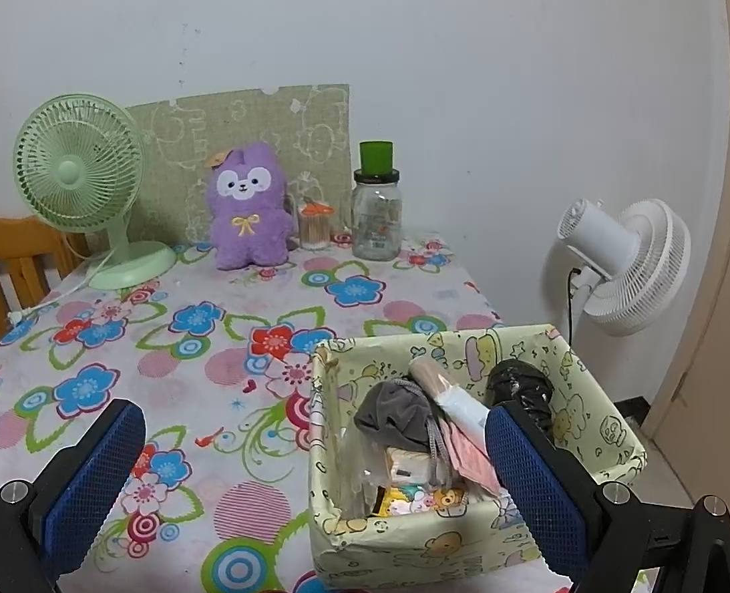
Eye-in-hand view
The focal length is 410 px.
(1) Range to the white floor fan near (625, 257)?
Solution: It's 673 mm away.
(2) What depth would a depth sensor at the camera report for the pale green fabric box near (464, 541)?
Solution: 177 mm from the camera.
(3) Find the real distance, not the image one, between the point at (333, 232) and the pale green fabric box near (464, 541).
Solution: Best guess: 647 mm.
